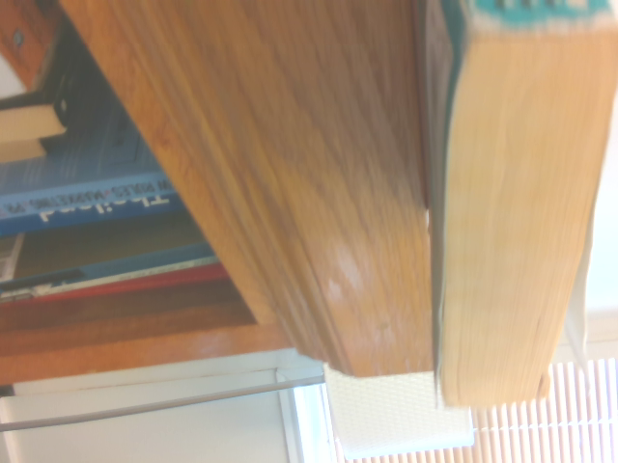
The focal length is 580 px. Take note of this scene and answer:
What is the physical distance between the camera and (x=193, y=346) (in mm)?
395

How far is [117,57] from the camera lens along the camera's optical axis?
206 mm

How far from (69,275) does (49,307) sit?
0.030 metres

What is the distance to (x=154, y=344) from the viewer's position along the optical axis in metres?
0.394

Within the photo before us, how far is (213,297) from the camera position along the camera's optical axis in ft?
1.331

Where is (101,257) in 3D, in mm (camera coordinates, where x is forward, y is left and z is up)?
(418, 148, -22)

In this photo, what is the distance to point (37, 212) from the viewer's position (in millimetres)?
377

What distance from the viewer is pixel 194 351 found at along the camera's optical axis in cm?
39.8

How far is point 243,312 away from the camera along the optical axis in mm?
390

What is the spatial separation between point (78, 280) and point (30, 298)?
0.046 m

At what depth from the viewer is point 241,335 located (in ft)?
1.273

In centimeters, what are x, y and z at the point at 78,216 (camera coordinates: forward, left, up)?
(38.1, 15.0, 0.6)

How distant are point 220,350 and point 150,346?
4.7cm

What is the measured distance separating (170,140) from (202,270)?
7.88 inches

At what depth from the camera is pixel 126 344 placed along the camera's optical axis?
39.4 centimetres

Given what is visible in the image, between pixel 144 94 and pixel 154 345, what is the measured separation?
22.3 cm

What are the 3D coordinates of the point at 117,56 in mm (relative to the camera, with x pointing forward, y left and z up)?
(205, 67, 59)
